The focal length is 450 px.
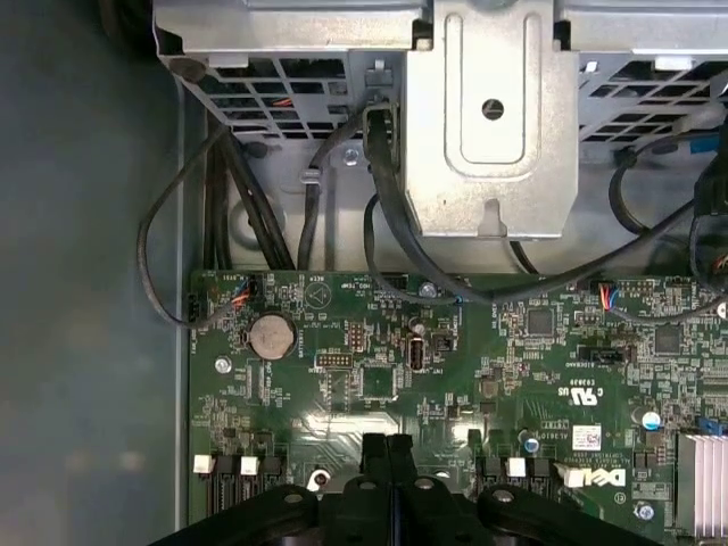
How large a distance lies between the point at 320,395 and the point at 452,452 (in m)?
0.066

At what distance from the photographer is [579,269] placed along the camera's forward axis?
19.7 cm

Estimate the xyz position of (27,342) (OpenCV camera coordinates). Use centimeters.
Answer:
(-8.1, 1.6, 10.9)

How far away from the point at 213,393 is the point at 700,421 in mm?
222

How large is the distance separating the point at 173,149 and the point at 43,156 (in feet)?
0.279

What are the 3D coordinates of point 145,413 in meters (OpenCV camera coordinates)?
(-0.085, 0.053, 0.175)

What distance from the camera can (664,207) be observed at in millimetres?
219

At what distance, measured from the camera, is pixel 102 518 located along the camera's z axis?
148 mm

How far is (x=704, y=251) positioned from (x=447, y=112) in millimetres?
156

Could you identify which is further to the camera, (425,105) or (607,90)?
(607,90)

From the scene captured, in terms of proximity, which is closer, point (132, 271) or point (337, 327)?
point (132, 271)

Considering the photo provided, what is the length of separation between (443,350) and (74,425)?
14.3 cm

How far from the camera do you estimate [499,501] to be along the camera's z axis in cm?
10.6

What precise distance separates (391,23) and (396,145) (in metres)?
0.034

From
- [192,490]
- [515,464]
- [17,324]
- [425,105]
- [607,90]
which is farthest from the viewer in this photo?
[192,490]

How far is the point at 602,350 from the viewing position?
0.198m

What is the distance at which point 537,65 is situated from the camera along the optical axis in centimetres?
12.5

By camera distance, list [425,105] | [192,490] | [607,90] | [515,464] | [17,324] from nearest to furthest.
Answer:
[17,324] → [425,105] → [607,90] → [515,464] → [192,490]

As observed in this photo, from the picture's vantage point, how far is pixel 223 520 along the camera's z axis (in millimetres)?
97

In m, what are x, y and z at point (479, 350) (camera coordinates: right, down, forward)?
(0.054, 0.033, 0.207)

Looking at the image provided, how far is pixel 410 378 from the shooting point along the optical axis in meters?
0.208

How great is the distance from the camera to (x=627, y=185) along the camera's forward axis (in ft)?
0.719
